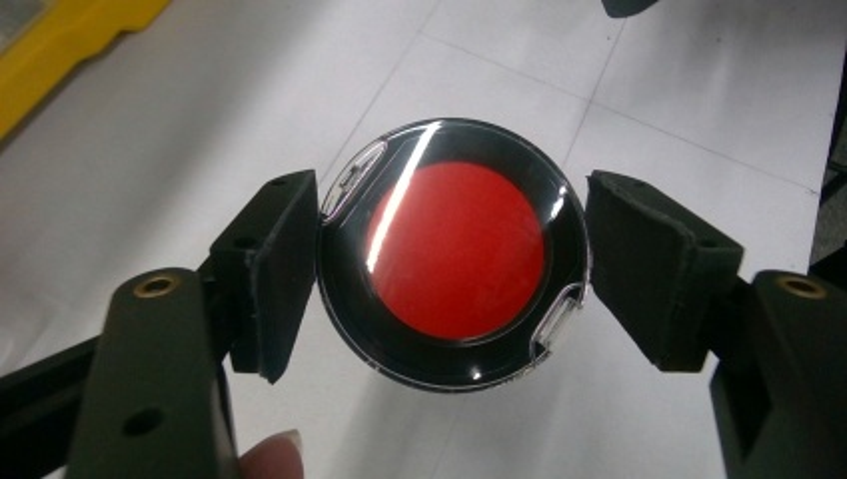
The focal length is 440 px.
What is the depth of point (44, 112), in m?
0.197
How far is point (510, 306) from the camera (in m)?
0.090
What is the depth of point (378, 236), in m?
0.091
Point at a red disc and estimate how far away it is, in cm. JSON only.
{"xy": [454, 252], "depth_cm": 9.1}
